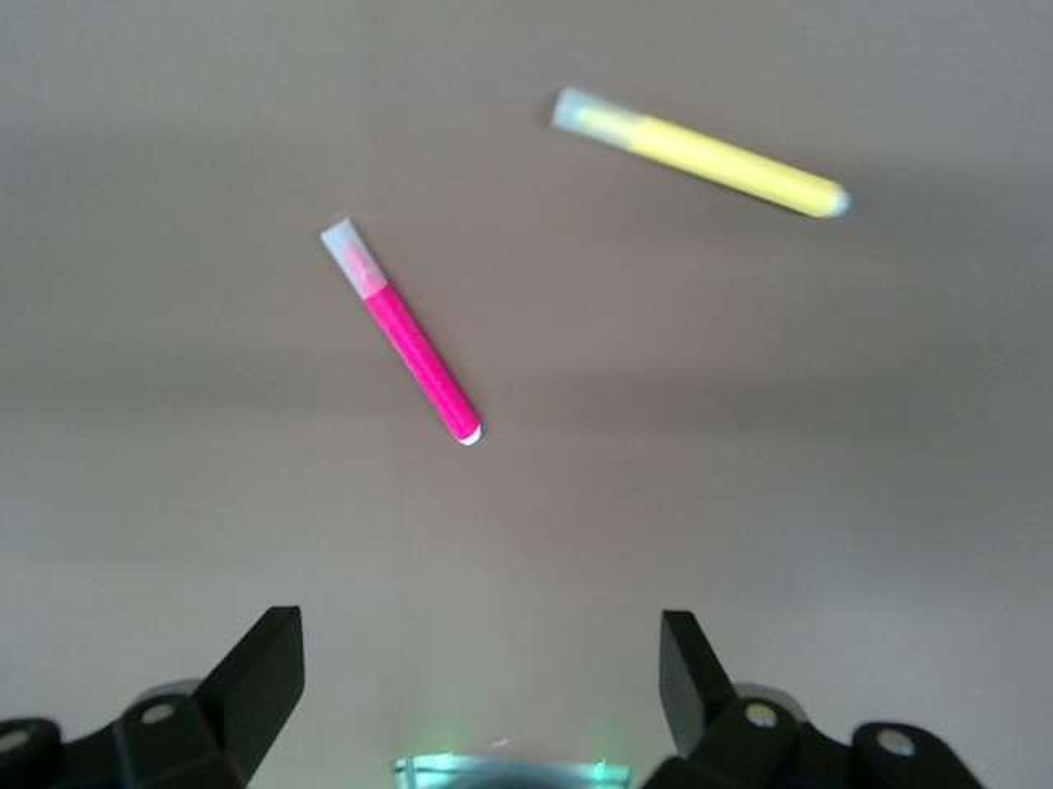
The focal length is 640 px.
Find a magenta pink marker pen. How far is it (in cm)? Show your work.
Location: (341, 239)
Opposite edges: (333, 227), (474, 442)
Span in pixels = sqrt((474 - 333)**2 + (442 - 227)**2) = 257 px
Real span ~ 13.0 cm
Depth = focal length * real span / span in pixels = 640 * 13.0 / 257 = 32.4 cm
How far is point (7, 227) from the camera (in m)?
0.303
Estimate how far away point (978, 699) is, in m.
0.449
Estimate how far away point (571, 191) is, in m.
0.284
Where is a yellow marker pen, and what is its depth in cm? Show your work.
Location: (660, 140)
Opposite edges: (556, 105), (848, 206)
Span in pixels = sqrt((848 - 556)**2 + (206 - 105)**2) = 309 px
Real span ~ 13.7 cm
Depth = focal length * real span / span in pixels = 640 * 13.7 / 309 = 28.4 cm
